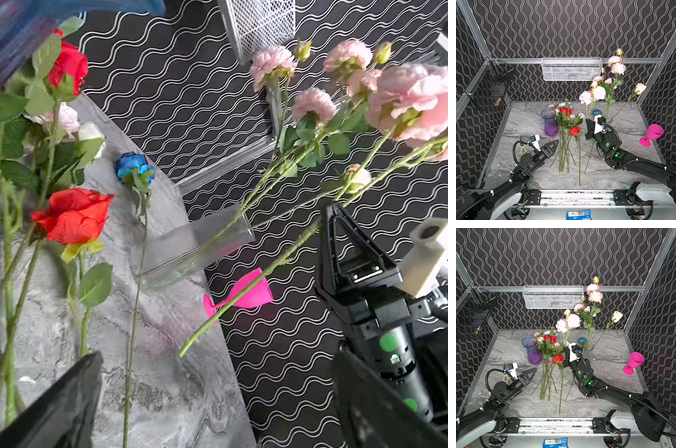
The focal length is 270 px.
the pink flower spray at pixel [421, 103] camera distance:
0.25 meters
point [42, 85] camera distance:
0.26 meters
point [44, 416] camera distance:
0.07 meters
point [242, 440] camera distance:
0.59 meters
